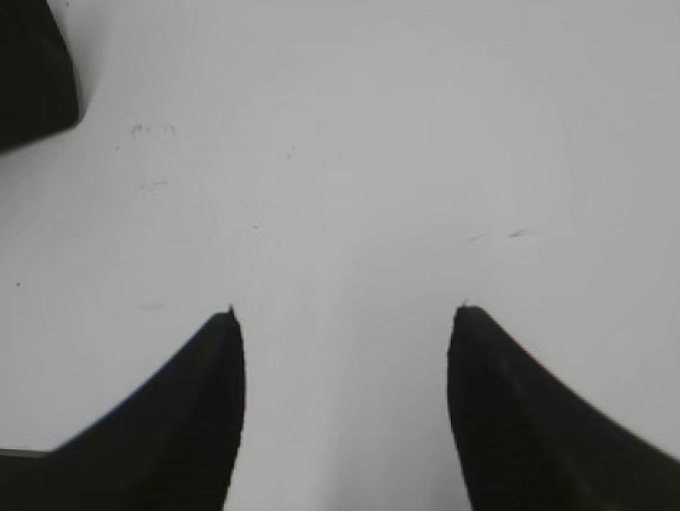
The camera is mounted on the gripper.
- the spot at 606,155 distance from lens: 43.5 cm.
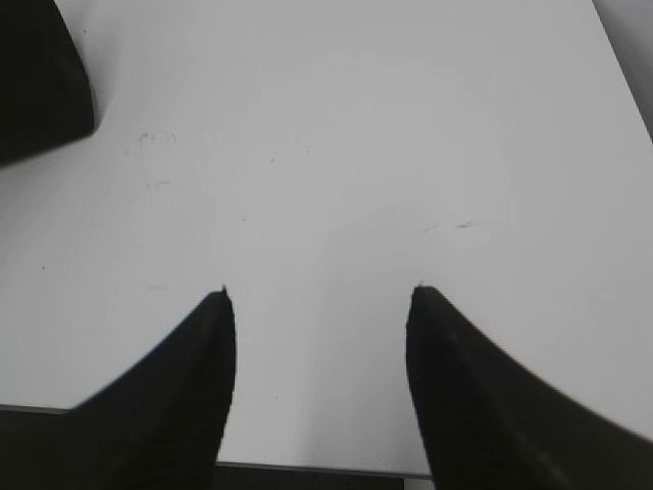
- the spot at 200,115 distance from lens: 46.9 cm.
